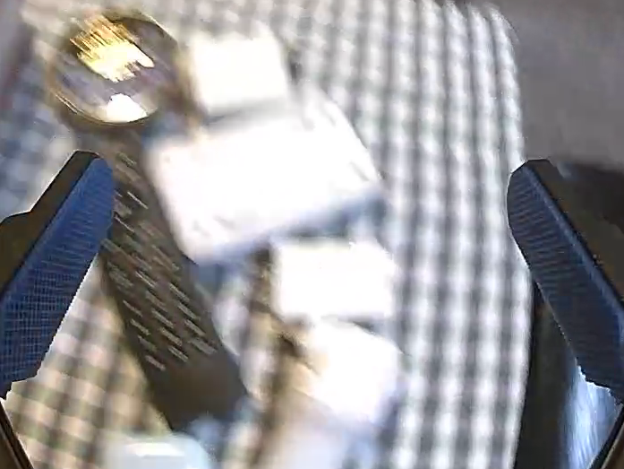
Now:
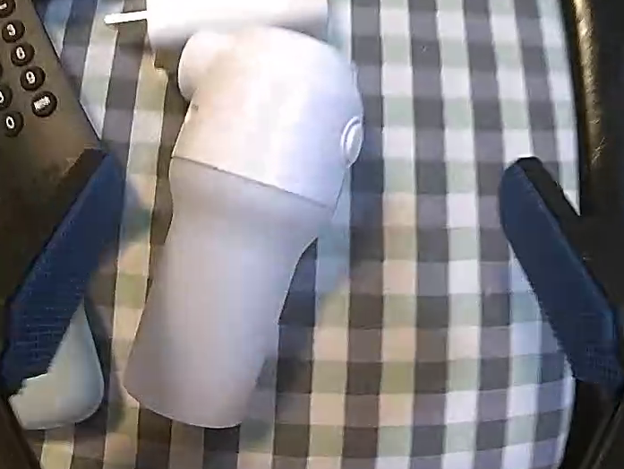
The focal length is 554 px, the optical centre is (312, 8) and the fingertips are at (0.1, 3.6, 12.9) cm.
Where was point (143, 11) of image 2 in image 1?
[267, 290]
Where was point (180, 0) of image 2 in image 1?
[301, 298]
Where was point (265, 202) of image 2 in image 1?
[339, 419]
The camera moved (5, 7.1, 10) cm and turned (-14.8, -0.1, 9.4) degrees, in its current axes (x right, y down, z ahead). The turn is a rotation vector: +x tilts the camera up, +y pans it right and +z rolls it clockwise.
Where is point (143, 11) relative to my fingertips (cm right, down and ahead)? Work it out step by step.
Match in image 1: (267, 290)
Lens distortion: large, but it mostly cancels out here
With the camera's turn undone = (267, 290) rotated by (14.8, 0.1, -9.4) degrees = (303, 131)
Shift in x = 303 − 143 = 160 px
Pixels from centre = 303 − 312 = -9 px
Depth = (focal length × move right − pixels from centre × move ahead) / shift = (554 × 5 − (-9) × 10) / 160 = (2770 − (-90)) / 160 = 2860 / 160 = 17.9 cm
Right of the camera = (x − centre x) × depth / focal length = (143 − 312) × 17.9 / 554 = -5.5 cm
Down from the camera = (y − centre y) × depth / focal length = (11 − 8) × 17.9 / 554 = 0.1 cm
From the fingertips = (right, down, depth) − fingertips = (-5.5, 0.1, 17.9) − (0.1, 3.6, 12.9) = (-5.6, -3.5, 5.0) cm
Between the fingers? no
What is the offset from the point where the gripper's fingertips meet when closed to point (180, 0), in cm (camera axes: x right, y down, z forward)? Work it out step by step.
Match in image 1: (301, 298)
Lens distortion: large, but it mostly cancels out here
With the camera's turn undone = (301, 298) rotated by (14.8, 0.1, -9.4) degrees = (335, 133)
Shift in x = 335 − 180 = 155 px
Pixels from centre = 335 − 312 = 23 px
Depth = (focal length × move right − pixels from centre × move ahead) / shift = (554 × 5 − 23 × 10) / 155 = (2770 − 230) / 155 = 2540 / 155 = 16.4 cm
Right of the camera = (x − centre x) × depth / focal length = (180 − 312) × 16.4 / 554 = -3.9 cm
Down from the camera = (y − centre y) × depth / focal length = (0 − 8) × 16.4 / 554 = -0.2 cm
From the fingertips = (right, down, depth) − fingertips = (-3.9, -0.2, 16.4) − (0.1, 3.6, 12.9) = (-4.0, -3.8, 3.5) cm
Between the fingers? no
